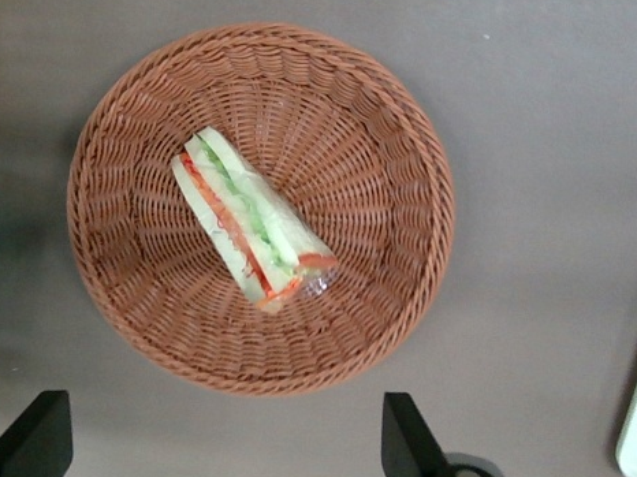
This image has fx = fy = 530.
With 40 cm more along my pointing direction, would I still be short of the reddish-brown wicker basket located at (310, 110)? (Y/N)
N
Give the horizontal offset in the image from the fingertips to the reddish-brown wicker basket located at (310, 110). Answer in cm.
5 cm right
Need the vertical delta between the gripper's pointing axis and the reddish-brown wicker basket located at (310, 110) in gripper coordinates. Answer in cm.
10 cm up
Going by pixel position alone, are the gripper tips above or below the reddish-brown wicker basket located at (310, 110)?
below
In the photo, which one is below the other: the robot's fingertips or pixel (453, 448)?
pixel (453, 448)
